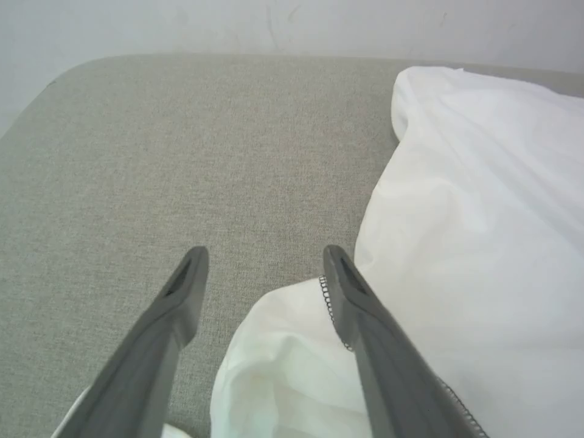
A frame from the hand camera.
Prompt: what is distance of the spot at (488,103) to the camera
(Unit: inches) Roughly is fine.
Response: Depth: 9 in.

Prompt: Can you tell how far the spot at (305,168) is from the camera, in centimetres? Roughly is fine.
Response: Its depth is about 24 cm.

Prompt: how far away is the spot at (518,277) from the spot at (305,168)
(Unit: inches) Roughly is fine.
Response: That's roughly 6 in.

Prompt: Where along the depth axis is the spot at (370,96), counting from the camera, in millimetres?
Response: I'd estimate 298 mm.

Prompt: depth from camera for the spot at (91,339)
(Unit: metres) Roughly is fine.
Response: Looks like 0.18 m.

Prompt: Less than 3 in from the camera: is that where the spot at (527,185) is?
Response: no

